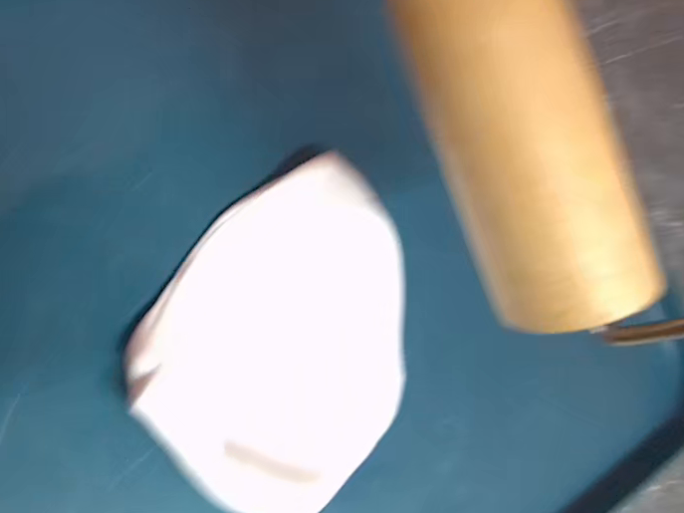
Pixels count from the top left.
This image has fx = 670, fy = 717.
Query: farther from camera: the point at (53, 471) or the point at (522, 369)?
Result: the point at (522, 369)
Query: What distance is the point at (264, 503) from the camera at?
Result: 23.4 centimeters
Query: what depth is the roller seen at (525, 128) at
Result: 18.1 centimeters
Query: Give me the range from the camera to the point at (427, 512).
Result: 28.2 centimeters
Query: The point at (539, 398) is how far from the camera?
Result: 32.7 centimeters
